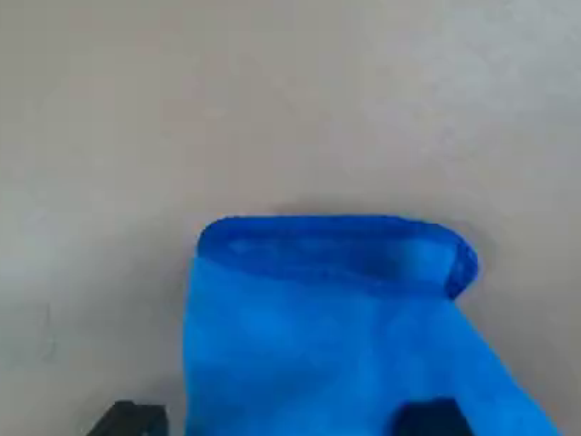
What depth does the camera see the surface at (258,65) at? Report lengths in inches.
7.3

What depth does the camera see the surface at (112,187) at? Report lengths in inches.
7.7

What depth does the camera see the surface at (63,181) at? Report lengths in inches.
7.8

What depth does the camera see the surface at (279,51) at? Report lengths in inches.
7.3

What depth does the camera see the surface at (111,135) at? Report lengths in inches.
7.7

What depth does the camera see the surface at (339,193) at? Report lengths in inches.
7.3

